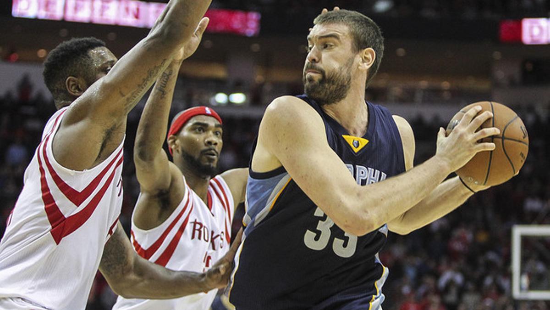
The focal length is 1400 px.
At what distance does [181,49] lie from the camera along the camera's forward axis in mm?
6371

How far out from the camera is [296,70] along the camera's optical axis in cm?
5500

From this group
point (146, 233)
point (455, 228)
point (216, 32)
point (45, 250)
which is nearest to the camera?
point (45, 250)

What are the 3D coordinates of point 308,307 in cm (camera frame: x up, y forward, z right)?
(-68, 629, 15)

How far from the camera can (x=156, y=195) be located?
9.11m

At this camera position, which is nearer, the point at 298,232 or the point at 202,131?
the point at 298,232

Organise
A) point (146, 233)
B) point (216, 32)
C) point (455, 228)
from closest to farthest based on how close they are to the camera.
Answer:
point (146, 233) < point (455, 228) < point (216, 32)

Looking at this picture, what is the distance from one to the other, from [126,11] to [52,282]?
3572cm

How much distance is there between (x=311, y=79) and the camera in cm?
650

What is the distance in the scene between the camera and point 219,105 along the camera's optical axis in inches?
1679

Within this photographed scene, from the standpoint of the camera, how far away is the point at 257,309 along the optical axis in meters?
6.35

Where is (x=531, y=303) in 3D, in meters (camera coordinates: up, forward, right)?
(-2.64, 25.06, 4.58)

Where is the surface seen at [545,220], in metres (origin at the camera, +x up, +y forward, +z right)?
(-1.59, 34.22, 6.58)

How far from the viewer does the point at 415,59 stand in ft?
166

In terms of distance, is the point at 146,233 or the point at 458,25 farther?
the point at 458,25

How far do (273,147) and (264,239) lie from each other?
0.49 meters

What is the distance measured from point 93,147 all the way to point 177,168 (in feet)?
12.3

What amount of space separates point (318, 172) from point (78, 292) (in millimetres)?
1121

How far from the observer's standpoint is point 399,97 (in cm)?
4416

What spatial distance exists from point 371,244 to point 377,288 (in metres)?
0.23

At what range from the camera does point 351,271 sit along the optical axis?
646 cm

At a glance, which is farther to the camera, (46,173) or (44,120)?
(44,120)

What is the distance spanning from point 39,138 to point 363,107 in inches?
1101
